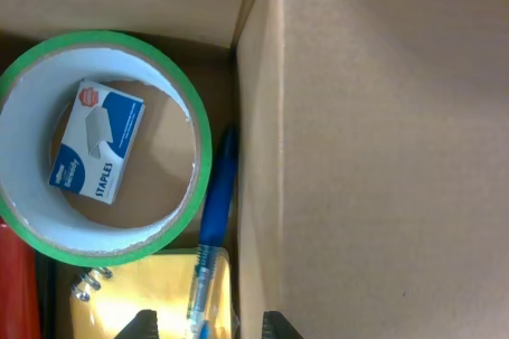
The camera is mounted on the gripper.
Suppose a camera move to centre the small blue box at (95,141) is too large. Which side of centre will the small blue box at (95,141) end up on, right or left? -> Right.
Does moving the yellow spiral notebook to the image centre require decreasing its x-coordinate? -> No.
